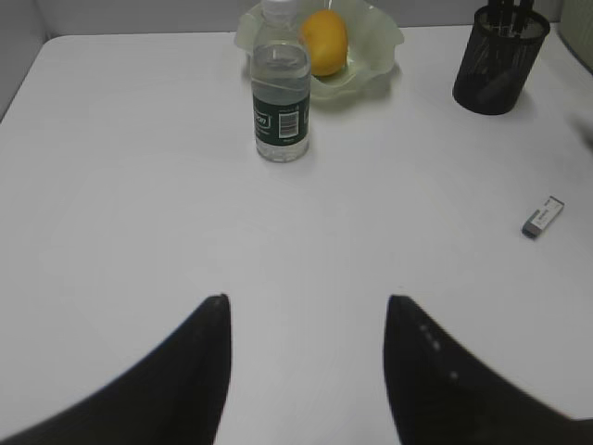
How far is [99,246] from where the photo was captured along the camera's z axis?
16.54 inches

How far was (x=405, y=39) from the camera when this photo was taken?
67.6cm

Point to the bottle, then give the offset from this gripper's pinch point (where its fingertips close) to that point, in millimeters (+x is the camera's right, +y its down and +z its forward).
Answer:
[281, 93], offset (-17, -139, 312)

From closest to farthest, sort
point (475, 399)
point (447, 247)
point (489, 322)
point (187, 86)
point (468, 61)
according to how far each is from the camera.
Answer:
1. point (475, 399)
2. point (489, 322)
3. point (447, 247)
4. point (468, 61)
5. point (187, 86)

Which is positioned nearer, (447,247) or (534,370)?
(534,370)

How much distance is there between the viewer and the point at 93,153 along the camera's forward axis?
1.649 ft

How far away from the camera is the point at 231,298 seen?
1.267 ft

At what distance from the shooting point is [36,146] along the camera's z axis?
50.8 cm

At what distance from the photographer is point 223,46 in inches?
25.76

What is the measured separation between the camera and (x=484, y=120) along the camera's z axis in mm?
549

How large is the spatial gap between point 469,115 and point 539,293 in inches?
9.70

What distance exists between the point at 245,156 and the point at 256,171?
2.7cm

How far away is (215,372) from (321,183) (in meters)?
0.383

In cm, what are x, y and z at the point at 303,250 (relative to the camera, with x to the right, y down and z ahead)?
(0.6, 4.1, 42.0)

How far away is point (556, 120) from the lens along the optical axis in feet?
1.815

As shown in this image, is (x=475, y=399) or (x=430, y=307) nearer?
(x=475, y=399)

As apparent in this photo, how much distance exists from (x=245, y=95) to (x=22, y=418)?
1.332ft

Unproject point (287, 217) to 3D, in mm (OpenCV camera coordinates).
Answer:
(-9, 11, 446)
